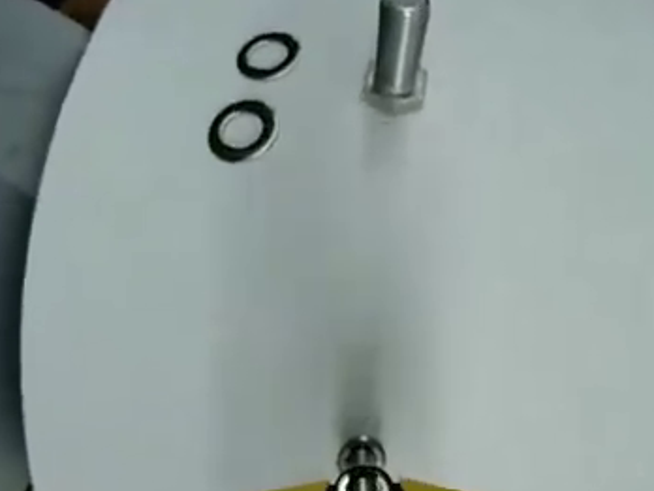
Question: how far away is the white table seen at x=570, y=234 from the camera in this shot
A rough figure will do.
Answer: about 17 cm

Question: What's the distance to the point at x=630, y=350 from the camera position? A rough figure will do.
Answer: about 15 cm

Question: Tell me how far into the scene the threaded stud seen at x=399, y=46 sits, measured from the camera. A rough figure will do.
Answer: about 15 cm

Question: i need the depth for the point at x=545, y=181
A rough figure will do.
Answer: about 18 cm

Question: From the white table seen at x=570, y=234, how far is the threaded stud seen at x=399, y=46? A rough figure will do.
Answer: about 12 cm

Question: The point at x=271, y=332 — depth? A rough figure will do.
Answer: about 17 cm

